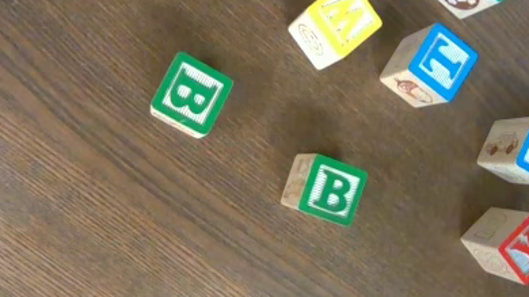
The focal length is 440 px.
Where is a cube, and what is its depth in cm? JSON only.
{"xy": [432, 61], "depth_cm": 22.5}
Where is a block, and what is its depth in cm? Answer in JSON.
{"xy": [338, 22], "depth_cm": 21.6}
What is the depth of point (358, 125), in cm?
25.3
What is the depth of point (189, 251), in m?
0.240
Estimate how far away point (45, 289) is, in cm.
22.8
